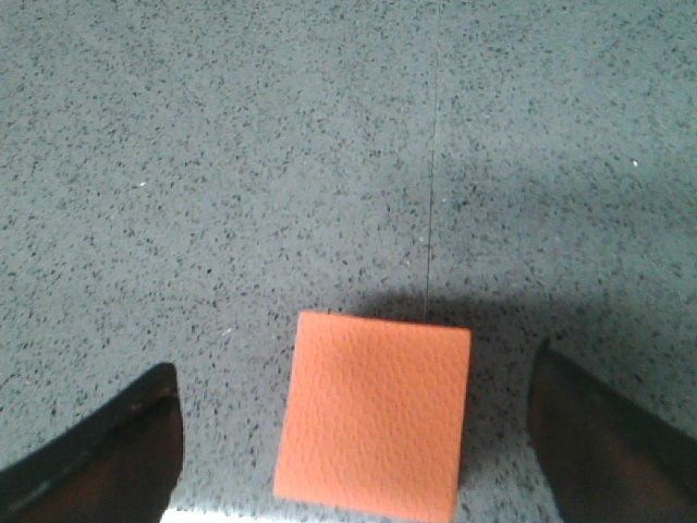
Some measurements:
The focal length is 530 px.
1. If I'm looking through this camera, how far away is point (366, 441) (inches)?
6.9 inches
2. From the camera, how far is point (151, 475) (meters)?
0.098 meters
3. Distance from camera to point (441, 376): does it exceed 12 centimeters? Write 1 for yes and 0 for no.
1
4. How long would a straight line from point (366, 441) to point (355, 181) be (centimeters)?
13.3 centimeters
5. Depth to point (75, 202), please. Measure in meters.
0.293 meters
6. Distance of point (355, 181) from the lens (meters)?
0.267 meters
